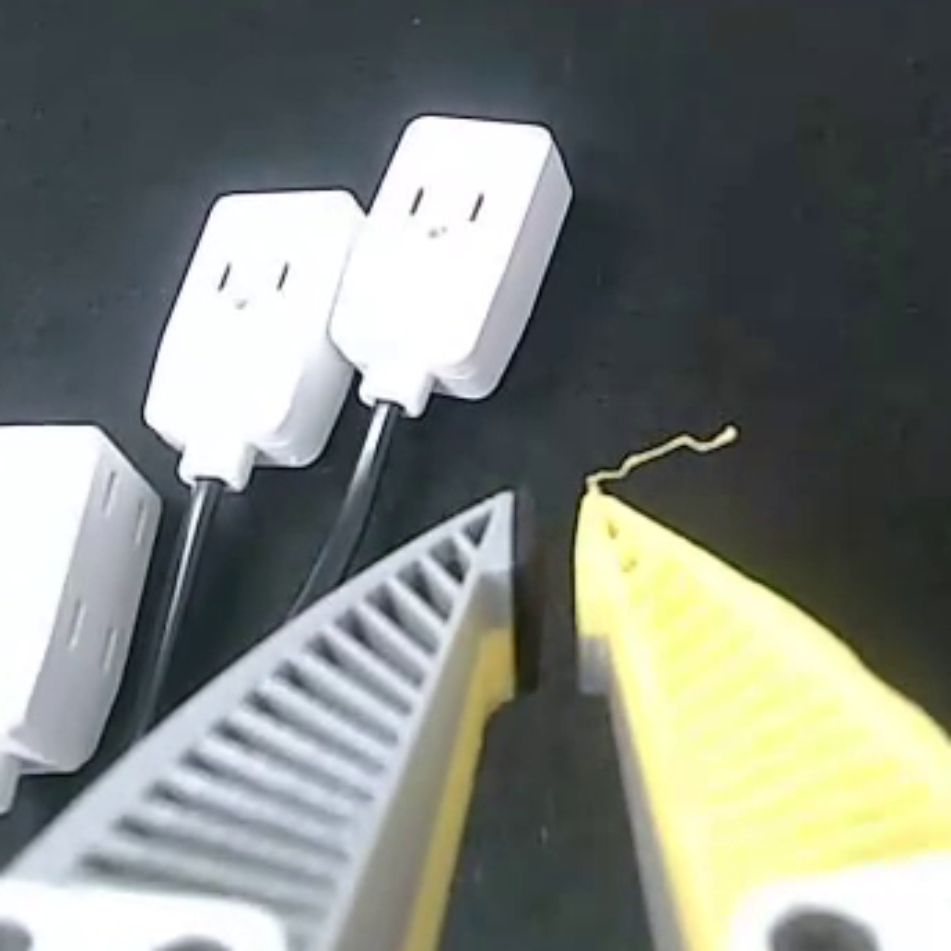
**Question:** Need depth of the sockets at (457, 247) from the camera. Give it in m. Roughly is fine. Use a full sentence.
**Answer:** The sockets at (457, 247) sits 0.23 m from the camera.

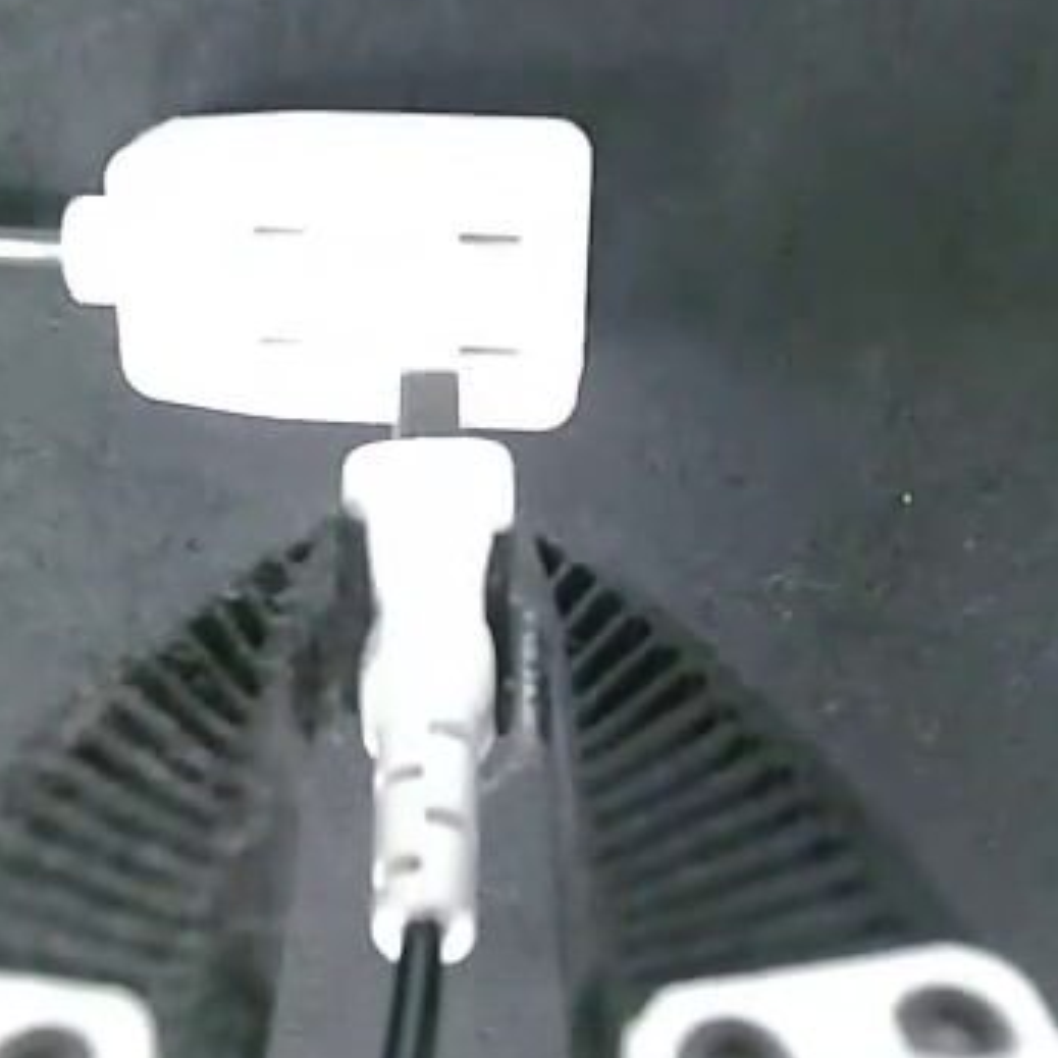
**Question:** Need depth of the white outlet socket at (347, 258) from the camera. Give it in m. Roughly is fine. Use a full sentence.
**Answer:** The white outlet socket at (347, 258) sits 0.14 m from the camera.

